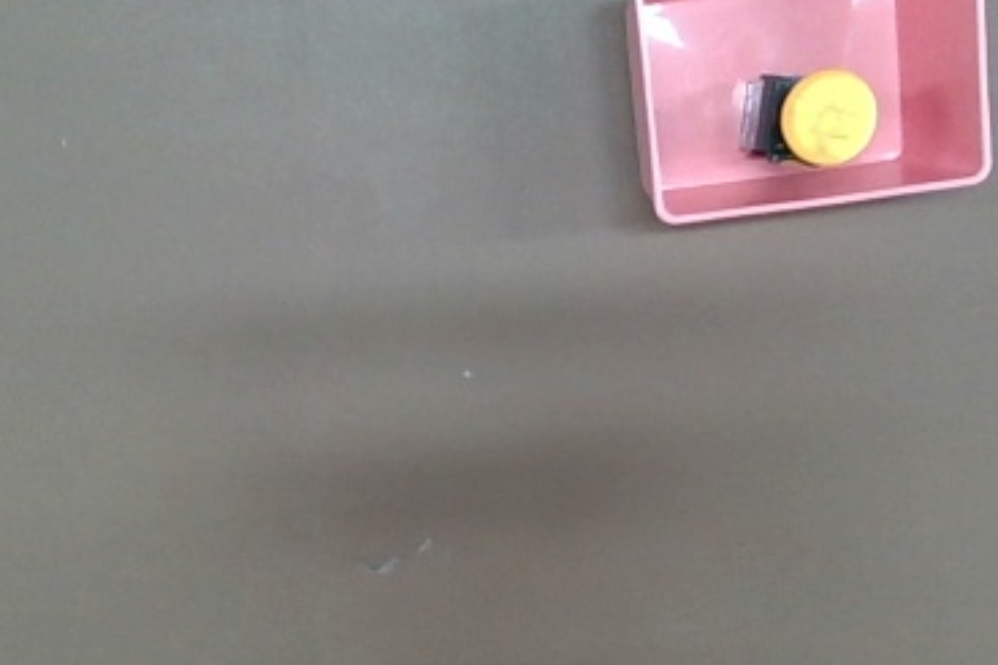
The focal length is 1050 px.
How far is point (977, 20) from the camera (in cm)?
43.5
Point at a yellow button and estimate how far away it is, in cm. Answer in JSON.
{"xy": [828, 120], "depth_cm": 43.0}
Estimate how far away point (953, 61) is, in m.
0.459
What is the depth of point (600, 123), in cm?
51.1
